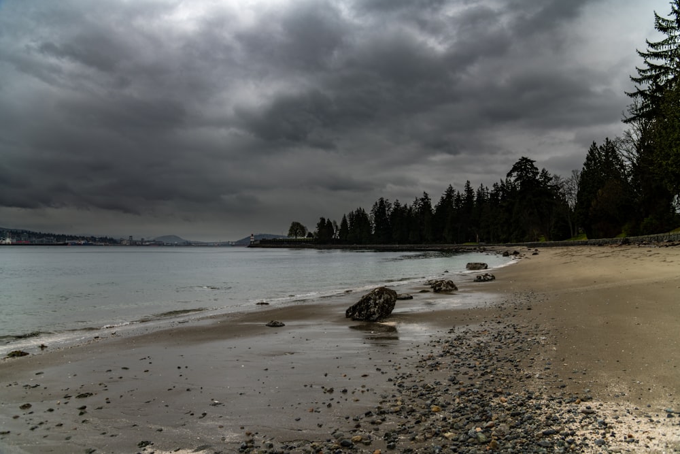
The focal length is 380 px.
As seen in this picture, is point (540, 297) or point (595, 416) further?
point (540, 297)

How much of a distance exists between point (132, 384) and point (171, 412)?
1.97m

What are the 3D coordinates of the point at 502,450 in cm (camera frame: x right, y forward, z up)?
(177, 419, -243)

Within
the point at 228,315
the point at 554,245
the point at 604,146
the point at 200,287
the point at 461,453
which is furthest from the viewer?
the point at 604,146

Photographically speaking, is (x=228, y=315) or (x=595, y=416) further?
(x=228, y=315)

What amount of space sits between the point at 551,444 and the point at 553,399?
136cm

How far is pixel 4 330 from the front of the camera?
15055 millimetres

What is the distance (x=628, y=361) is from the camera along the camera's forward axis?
6.46 metres

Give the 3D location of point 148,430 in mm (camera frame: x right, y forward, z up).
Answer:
(-2726, 5473, -2895)

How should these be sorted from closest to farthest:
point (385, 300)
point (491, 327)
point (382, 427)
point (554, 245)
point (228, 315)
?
point (382, 427), point (491, 327), point (385, 300), point (228, 315), point (554, 245)

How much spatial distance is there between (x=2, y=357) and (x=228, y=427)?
944 cm

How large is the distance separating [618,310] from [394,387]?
773cm

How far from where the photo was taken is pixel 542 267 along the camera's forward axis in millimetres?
30297

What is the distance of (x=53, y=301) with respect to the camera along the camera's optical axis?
23.5 m

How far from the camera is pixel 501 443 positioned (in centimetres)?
434

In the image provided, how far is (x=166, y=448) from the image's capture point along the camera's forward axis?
4.91 meters

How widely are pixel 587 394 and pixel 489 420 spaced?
5.42ft

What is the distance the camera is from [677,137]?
31.8 meters

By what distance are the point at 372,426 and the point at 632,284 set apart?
47.9 feet

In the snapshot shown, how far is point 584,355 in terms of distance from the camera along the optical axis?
23.2 feet

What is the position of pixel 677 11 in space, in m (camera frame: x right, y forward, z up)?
(32.97, 37.53, 21.05)

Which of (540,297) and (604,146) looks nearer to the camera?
(540,297)

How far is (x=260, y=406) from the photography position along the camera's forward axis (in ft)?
19.9
